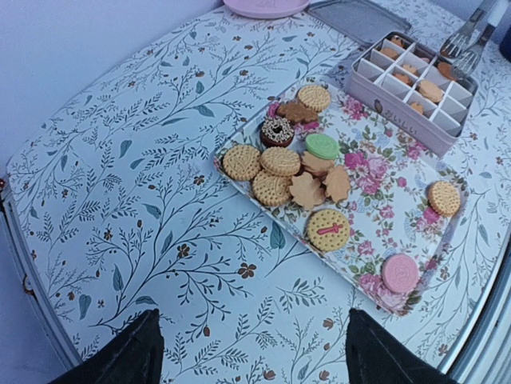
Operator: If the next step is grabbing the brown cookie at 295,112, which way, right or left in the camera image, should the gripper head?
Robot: Right
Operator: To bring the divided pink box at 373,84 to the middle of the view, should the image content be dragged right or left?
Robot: Left
